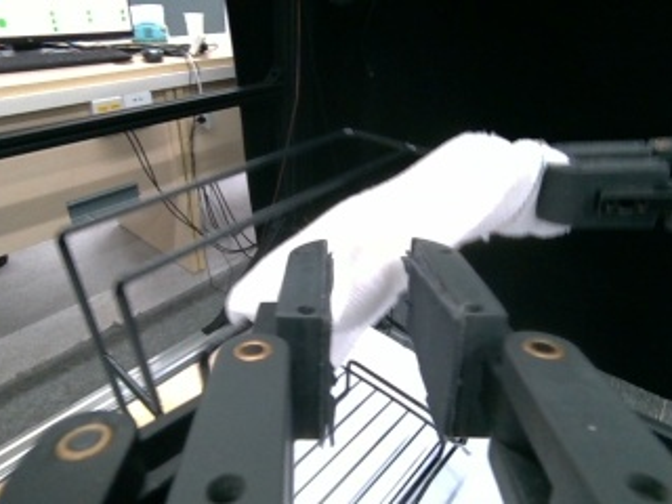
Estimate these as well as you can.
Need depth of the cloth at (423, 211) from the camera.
From the viewpoint of this photo, the cloth at (423, 211) is 15.6 cm away.

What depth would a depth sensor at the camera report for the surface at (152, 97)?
As far as I can tell, the surface at (152, 97) is 129.7 cm from the camera.

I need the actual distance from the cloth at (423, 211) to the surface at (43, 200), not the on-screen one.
Measured in 3D, the distance from the cloth at (423, 211) to the surface at (43, 200) is 133.1 cm.

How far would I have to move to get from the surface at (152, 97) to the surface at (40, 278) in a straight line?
The segment joining the surface at (152, 97) and the surface at (40, 278) has a length of 82.7 cm.

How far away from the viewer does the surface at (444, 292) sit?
Along the camera's viewing axis, the surface at (444, 292) is 8.4 cm out.

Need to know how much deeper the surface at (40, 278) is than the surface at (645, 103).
The depth of the surface at (40, 278) exceeds that of the surface at (645, 103) by 72.1 cm.

